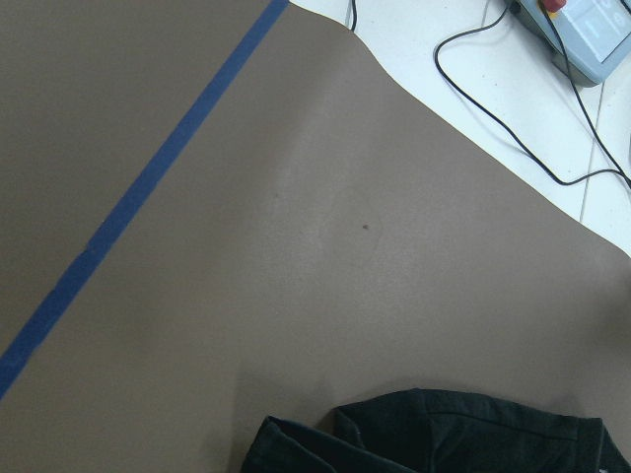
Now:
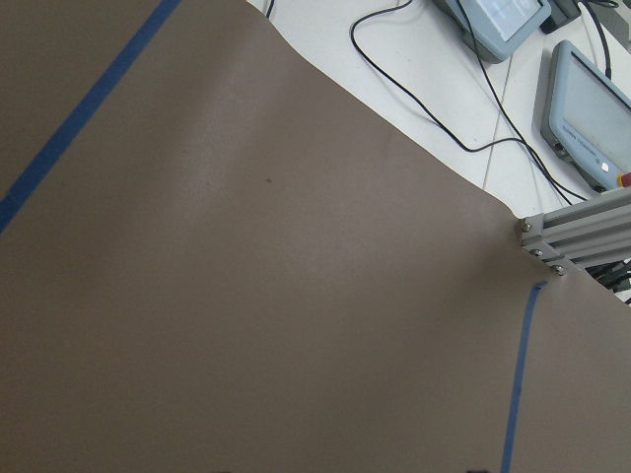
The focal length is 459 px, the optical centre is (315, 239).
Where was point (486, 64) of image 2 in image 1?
[579, 88]
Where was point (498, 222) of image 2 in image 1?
[617, 271]
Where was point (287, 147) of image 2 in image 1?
[385, 187]
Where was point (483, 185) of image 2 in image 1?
[579, 222]
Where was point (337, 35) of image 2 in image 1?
[421, 59]
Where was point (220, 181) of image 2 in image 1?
[314, 228]
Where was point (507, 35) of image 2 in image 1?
[602, 57]
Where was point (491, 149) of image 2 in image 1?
[586, 182]
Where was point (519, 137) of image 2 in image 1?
[616, 168]
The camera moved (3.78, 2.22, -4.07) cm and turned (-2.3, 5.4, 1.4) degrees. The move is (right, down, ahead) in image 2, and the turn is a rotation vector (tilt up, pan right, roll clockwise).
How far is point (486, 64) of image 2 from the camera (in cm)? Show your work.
In image 1: (579, 88)
Lens distortion: small
Corrected for the turn = (579, 88) rotated by (2.3, -5.4, -1.4) degrees = (524, 69)
Disparity in x = 524 - 486 = 38 px
Pixels from centre = 524 - 315 = 209 px
Depth = (focal length × move right - pixels from centre × move ahead) / disparity = (459 × 3.78 - 209 × (-4.07)) / 38 = (1735.02 - (-850.63)) / 38 = 2585.65 / 38 = 68.0 cm
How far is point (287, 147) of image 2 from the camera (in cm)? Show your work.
In image 1: (385, 187)
Lens distortion: small
Corrected for the turn = (385, 187) rotated by (2.3, -5.4, -1.4) degrees = (340, 168)
Disparity in x = 340 - 287 = 53 px
Pixels from centre = 340 - 315 = 25 px
Depth = (focal length × move right - pixels from centre × move ahead) / disparity = (459 × 3.78 - 25 × (-4.07)) / 53 = (1735.02 - (-101.75)) / 53 = 1836.77 / 53 = 34.7 cm
